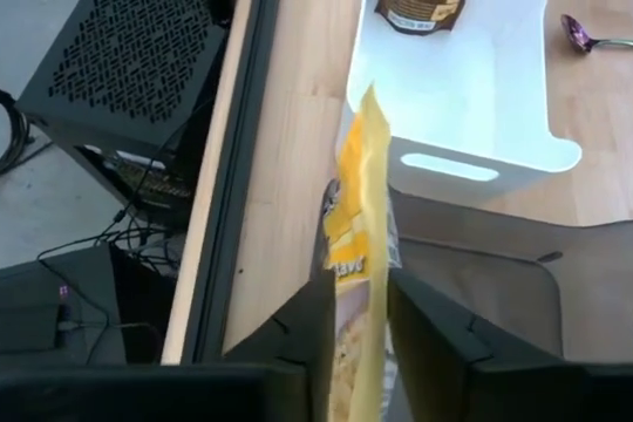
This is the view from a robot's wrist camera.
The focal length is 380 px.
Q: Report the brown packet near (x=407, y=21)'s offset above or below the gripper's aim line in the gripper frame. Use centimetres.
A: up: 9.9 centimetres
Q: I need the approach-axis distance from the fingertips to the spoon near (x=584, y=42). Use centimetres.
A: around 27.6 centimetres
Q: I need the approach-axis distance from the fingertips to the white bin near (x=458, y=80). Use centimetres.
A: around 23.9 centimetres
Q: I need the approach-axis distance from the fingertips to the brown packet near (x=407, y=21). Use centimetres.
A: around 25.0 centimetres
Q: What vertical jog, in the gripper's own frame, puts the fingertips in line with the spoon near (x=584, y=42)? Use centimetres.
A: up: 8.6 centimetres
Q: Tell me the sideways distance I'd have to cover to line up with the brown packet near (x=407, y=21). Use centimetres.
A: right: 5.8 centimetres
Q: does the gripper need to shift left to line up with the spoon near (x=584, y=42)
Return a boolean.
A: false
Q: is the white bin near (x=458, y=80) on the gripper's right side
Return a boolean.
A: true
